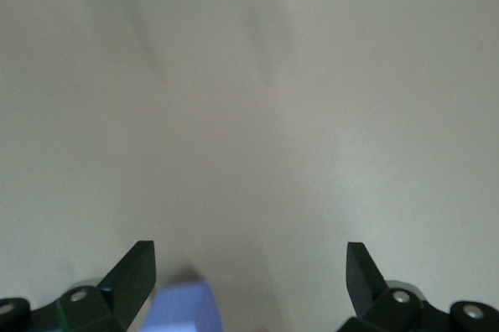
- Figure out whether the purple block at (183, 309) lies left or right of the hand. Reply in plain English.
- Left for the purple block at (183, 309).
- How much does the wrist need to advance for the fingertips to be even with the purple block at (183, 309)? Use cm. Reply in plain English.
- Approx. 15.2cm.
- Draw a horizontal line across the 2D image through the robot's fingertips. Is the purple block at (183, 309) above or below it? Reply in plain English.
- The purple block at (183, 309) appears below the robot's fingertips in the 2D image.
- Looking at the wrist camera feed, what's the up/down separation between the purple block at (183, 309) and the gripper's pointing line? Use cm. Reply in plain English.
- Moving 12.6cm down aligns it.
